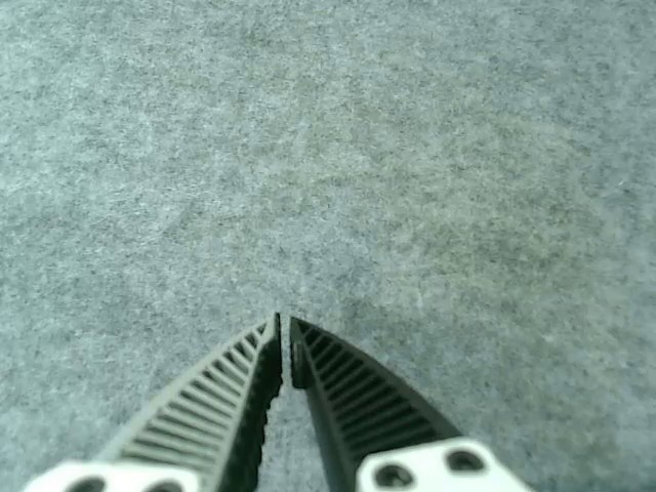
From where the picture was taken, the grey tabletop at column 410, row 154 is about 20 cm away.
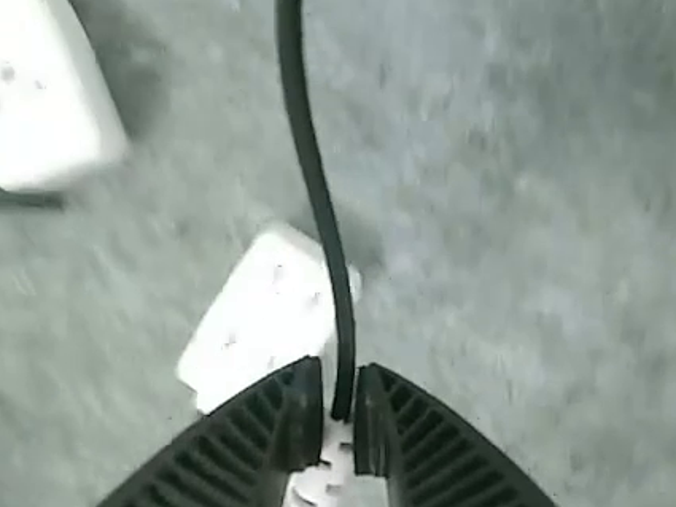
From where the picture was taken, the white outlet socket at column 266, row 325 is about 20 cm away.
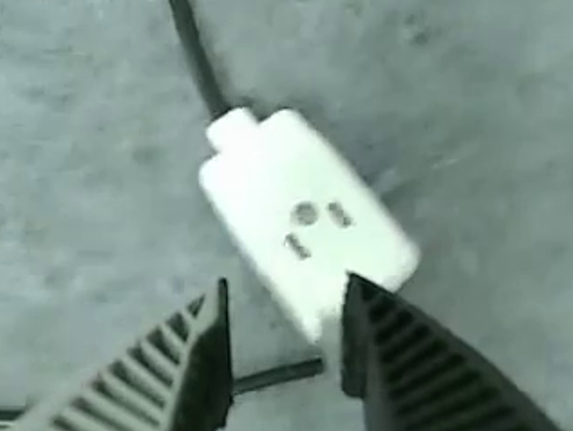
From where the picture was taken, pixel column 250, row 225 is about 17 cm away.
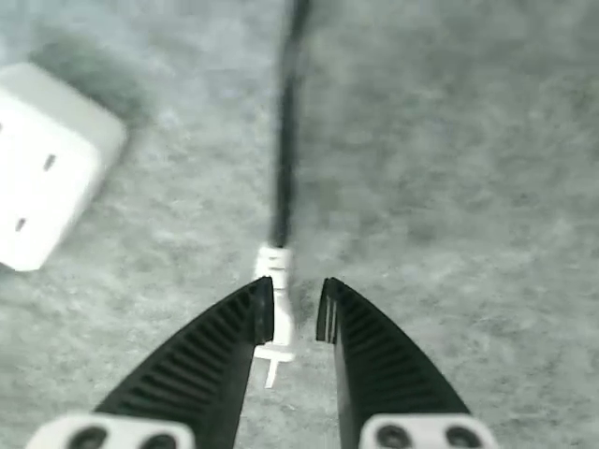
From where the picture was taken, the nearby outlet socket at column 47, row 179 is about 11 cm away.
